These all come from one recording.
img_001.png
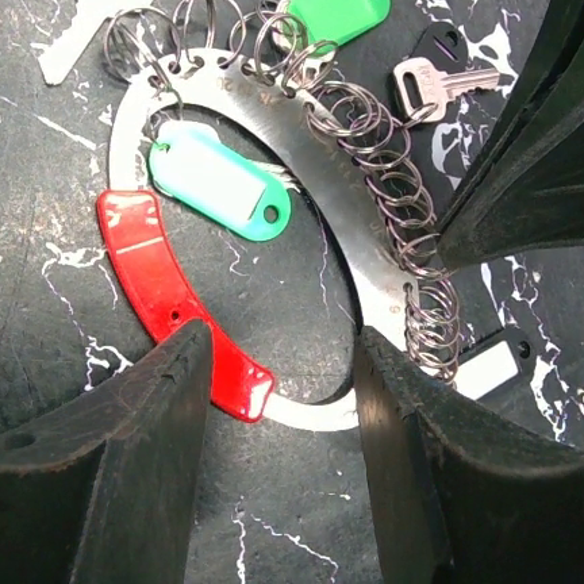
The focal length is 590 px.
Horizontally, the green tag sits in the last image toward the left.
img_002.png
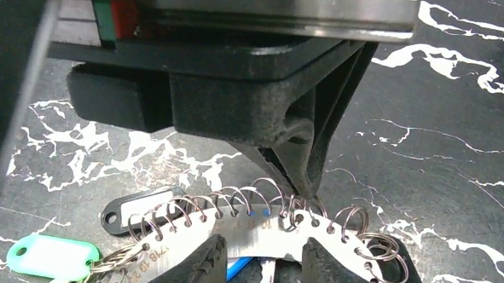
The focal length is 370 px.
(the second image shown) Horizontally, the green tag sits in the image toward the left.
